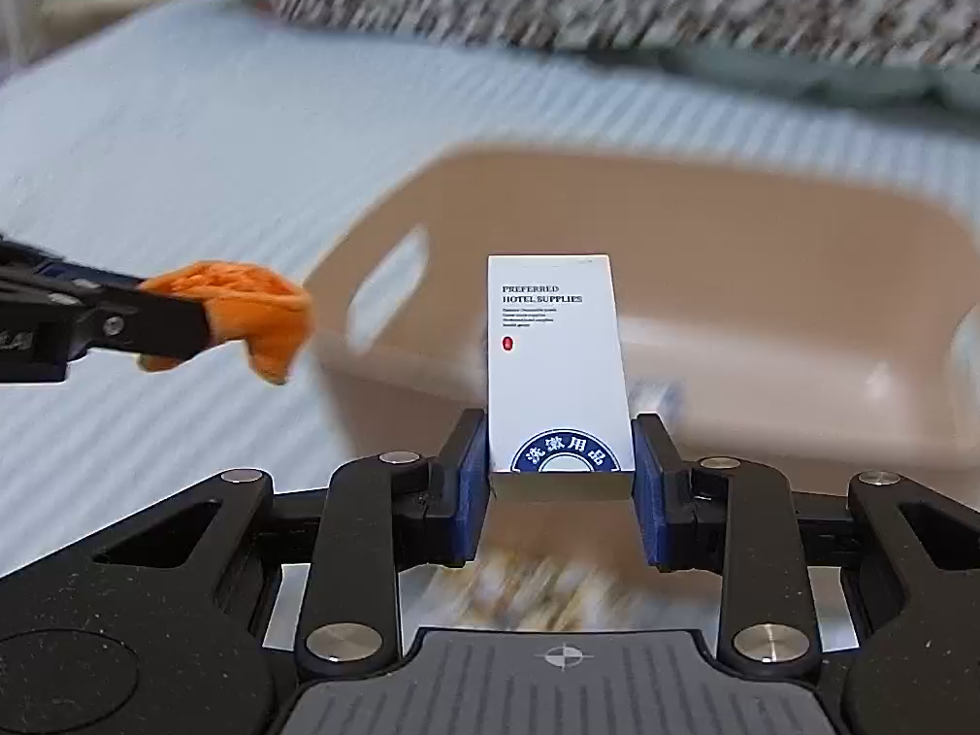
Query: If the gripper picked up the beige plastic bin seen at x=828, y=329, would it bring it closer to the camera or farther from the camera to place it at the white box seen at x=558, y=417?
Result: closer
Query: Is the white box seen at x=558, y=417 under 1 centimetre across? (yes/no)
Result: no
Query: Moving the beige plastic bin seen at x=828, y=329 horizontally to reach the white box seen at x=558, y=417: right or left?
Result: left
